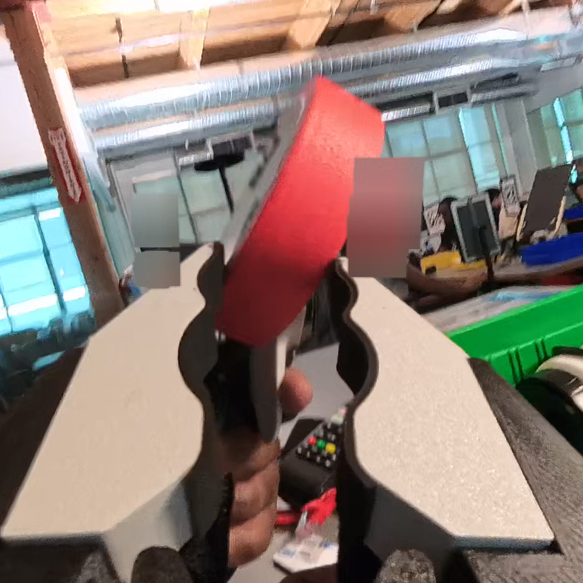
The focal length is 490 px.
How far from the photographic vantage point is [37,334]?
448.3cm

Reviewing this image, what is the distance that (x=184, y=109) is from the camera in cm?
478.1

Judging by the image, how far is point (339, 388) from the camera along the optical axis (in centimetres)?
62.5

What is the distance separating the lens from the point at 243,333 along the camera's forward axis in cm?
14.6

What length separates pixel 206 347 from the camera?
0.109 meters

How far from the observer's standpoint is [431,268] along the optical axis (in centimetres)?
311.6

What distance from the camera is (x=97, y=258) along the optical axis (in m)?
2.983

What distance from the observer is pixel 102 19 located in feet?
12.863

